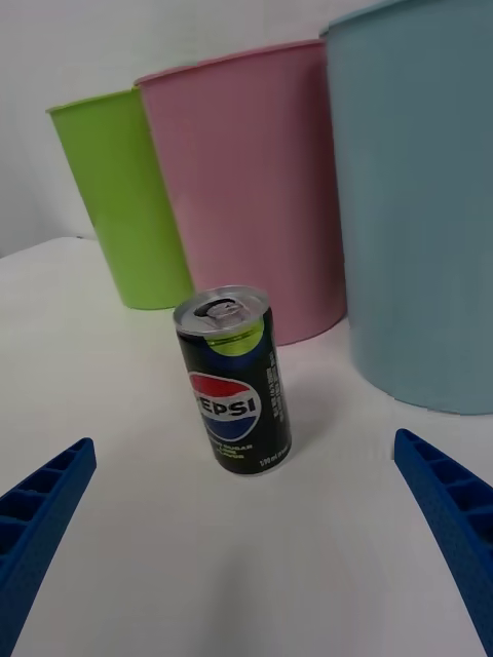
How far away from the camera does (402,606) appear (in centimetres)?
17.0

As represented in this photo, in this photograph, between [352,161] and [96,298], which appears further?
[96,298]

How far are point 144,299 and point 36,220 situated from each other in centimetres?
63.3

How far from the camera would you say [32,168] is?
827 mm

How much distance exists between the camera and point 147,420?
30.7 centimetres

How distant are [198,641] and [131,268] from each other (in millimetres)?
363

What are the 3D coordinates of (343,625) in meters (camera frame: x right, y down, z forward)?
(0.043, 0.124, 0.168)

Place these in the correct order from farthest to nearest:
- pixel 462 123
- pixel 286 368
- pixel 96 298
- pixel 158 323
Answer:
pixel 96 298 → pixel 158 323 → pixel 286 368 → pixel 462 123

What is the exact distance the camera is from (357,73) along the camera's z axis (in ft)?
0.640

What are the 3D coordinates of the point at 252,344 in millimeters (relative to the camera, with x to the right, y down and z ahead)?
(5, 6, 201)

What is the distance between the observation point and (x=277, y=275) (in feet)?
1.073

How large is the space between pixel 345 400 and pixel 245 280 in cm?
12.3

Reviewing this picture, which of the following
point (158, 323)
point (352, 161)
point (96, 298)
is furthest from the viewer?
point (96, 298)

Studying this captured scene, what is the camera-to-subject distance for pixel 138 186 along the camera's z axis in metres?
0.398

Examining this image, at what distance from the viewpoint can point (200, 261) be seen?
34.5 cm

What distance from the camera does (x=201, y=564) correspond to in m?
0.202

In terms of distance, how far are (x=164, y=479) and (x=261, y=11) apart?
1.370 feet

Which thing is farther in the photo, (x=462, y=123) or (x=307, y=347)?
(x=307, y=347)

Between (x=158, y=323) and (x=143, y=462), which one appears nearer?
(x=143, y=462)

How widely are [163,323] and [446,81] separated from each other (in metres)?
0.339

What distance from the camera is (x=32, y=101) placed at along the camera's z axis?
70.0 cm

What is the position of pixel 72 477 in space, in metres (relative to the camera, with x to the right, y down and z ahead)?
(-0.050, 0.043, 0.118)

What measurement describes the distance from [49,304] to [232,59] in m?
0.428
